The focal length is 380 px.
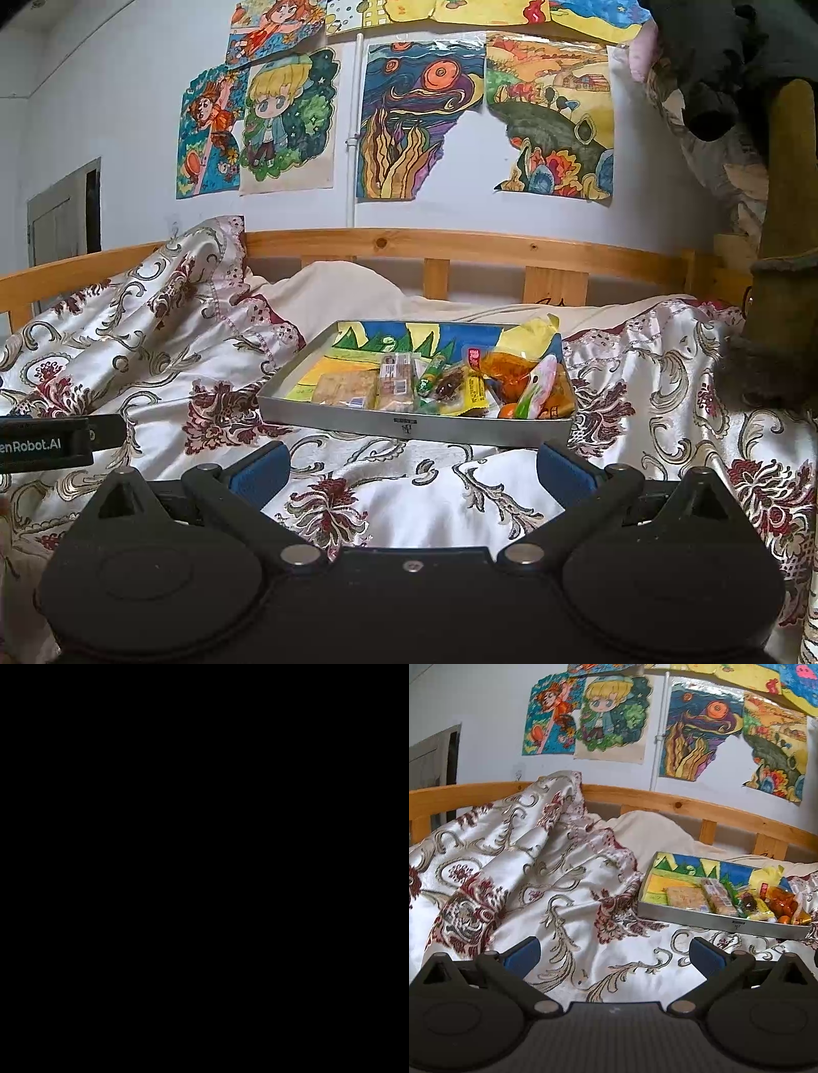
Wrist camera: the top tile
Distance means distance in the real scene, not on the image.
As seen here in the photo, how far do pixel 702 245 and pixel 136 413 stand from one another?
98.4cm

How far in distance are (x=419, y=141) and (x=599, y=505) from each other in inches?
30.61

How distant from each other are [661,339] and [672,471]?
229 mm

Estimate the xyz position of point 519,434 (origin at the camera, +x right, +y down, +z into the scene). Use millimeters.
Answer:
(103, 80, 361)

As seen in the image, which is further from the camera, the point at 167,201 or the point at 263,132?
the point at 167,201

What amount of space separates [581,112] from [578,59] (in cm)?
13.0

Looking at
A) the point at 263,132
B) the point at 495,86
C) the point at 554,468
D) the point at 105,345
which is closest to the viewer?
the point at 554,468

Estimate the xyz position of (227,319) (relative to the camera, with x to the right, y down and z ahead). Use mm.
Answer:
(-297, -54, 561)

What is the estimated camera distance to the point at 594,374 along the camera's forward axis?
1.530ft

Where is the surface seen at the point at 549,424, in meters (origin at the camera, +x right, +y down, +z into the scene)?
(0.131, 0.068, 0.348)

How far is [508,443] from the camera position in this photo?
1.209 ft

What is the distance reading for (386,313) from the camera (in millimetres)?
654

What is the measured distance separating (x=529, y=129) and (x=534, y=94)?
3.17 inches

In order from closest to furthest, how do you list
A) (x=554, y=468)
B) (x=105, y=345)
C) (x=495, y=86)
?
(x=554, y=468) → (x=105, y=345) → (x=495, y=86)

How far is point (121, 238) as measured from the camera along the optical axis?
95.9cm

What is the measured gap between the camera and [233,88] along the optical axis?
28.69 inches

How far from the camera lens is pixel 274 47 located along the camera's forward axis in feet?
2.19

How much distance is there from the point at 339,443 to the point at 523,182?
59.3 centimetres

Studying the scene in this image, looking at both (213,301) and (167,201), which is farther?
(167,201)

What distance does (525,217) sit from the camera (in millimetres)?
697

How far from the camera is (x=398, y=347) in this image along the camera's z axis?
23.44 inches

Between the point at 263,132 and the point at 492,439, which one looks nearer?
the point at 492,439

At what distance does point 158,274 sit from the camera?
0.54m
